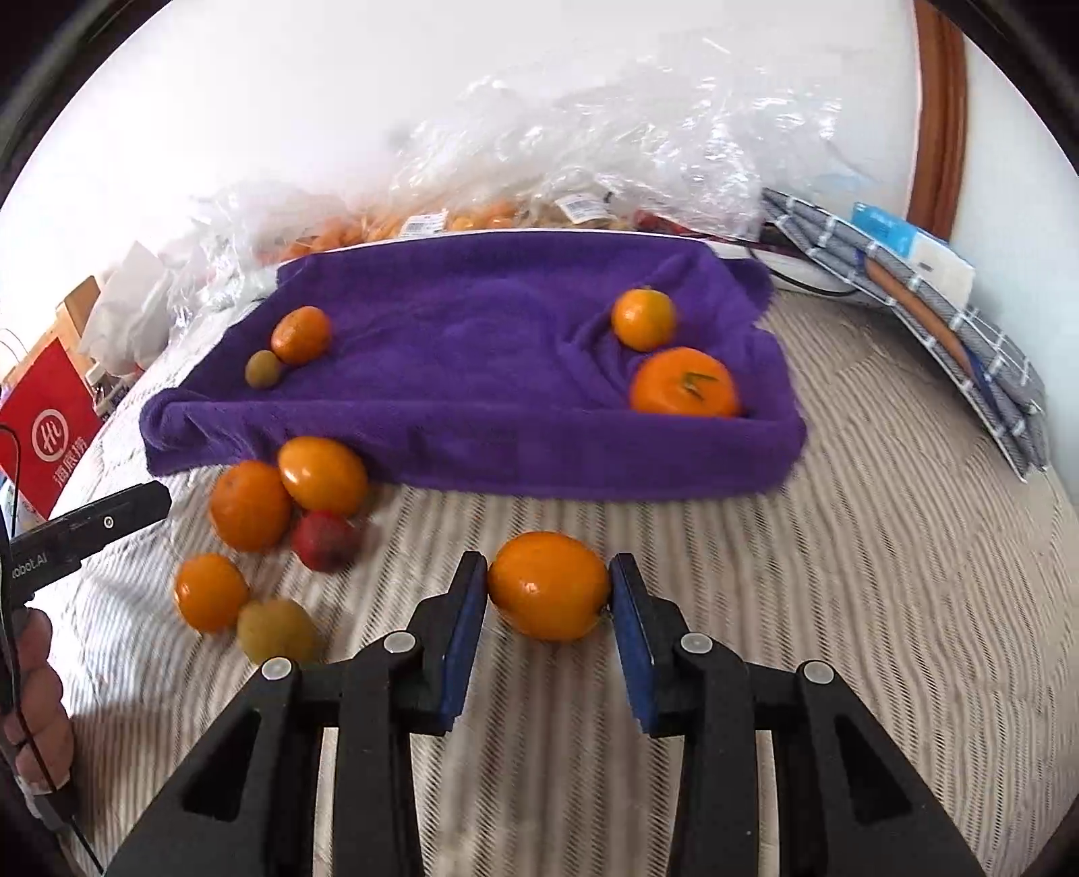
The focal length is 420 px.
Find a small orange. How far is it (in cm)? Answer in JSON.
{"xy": [548, 583], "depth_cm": 10.2}
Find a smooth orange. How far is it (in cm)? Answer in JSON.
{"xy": [249, 500], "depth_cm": 13.3}
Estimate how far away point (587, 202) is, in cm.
32.3
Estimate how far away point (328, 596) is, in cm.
13.3
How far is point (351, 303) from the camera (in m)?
0.28
